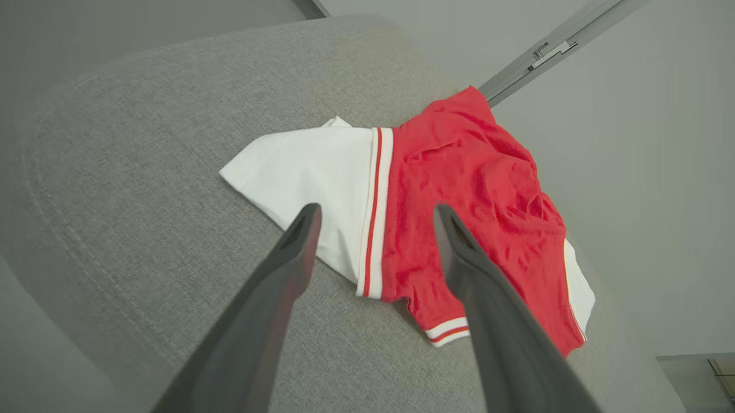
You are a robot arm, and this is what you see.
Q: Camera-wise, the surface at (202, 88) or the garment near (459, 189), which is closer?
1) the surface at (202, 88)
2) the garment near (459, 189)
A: 1
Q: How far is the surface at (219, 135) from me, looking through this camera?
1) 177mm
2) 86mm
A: 1
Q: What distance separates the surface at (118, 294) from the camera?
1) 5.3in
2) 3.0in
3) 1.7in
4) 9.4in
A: 1
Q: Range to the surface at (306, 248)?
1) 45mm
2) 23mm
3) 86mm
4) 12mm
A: 3
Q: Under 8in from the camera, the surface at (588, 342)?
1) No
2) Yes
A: 1
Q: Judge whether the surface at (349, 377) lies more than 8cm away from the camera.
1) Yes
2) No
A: 1
